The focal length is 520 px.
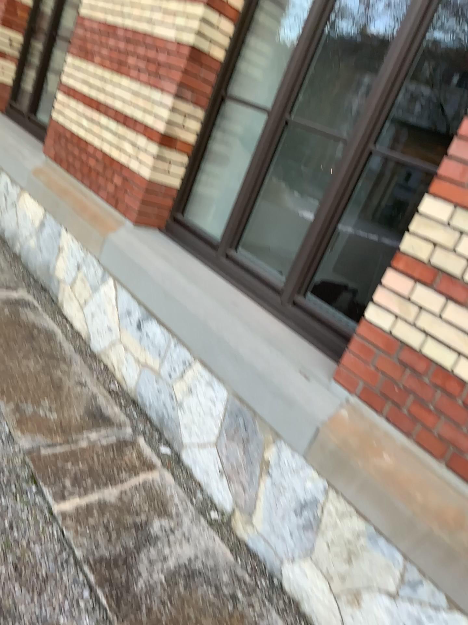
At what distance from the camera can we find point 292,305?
2.61m

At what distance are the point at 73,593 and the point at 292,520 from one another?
2.81 ft

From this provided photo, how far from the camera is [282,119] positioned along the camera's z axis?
2.71 m

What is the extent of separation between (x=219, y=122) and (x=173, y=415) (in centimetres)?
186

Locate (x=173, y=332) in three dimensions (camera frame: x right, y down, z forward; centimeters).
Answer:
(-31, 14, 270)

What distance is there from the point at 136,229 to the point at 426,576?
7.93ft

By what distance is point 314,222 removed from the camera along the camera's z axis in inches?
98.4

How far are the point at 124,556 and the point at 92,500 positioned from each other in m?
0.29

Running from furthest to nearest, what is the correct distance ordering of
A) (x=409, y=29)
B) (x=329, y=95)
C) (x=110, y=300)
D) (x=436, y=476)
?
1. (x=329, y=95)
2. (x=110, y=300)
3. (x=409, y=29)
4. (x=436, y=476)

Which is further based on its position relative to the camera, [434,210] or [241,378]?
[241,378]

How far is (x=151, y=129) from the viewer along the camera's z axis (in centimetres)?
317

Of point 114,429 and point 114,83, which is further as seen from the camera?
point 114,83

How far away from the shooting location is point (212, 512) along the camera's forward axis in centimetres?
235

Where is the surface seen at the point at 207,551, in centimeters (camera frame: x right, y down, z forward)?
(-11, 101, 214)

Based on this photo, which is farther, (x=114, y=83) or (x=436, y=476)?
(x=114, y=83)

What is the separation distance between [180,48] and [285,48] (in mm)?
739

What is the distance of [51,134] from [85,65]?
0.66m

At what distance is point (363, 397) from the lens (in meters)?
2.01

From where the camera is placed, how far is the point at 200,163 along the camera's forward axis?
11.0ft

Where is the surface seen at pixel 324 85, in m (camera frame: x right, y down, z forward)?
(0.81, -1.95, 4.61)

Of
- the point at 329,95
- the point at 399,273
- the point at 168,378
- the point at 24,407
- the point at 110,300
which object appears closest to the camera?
the point at 399,273

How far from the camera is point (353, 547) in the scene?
1.88m

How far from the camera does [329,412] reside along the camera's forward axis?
2.04 metres
